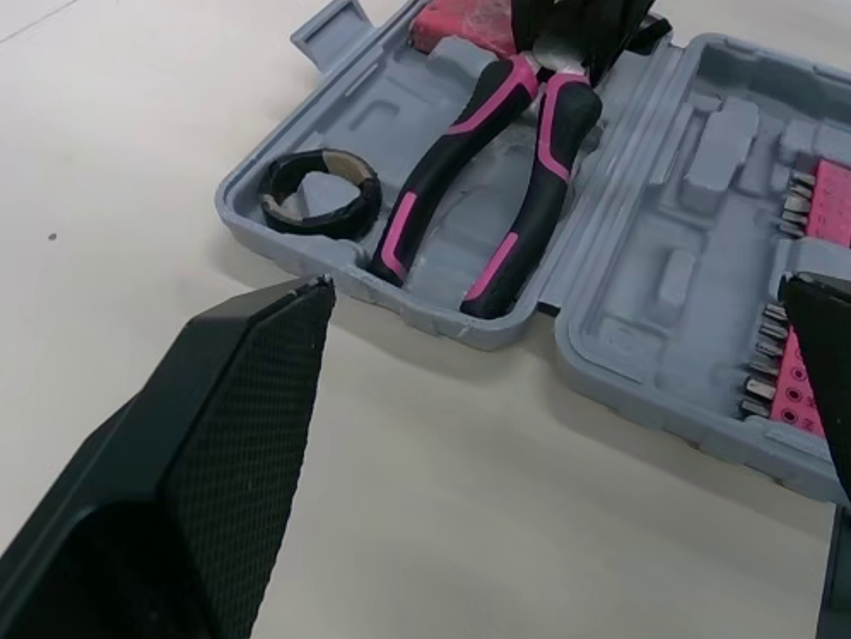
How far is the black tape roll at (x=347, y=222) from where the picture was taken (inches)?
9.2 in.
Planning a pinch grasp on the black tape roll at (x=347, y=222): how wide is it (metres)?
0.042 m.
